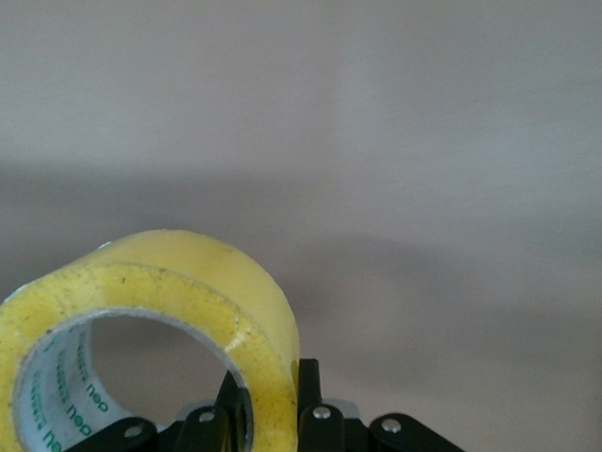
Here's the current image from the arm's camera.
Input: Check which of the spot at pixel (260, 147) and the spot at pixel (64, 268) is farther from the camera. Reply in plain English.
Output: Comparing how far the spot at pixel (260, 147) and the spot at pixel (64, 268) are from the camera, the farther is the spot at pixel (260, 147).
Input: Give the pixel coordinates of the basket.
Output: The camera can't see the basket from here.
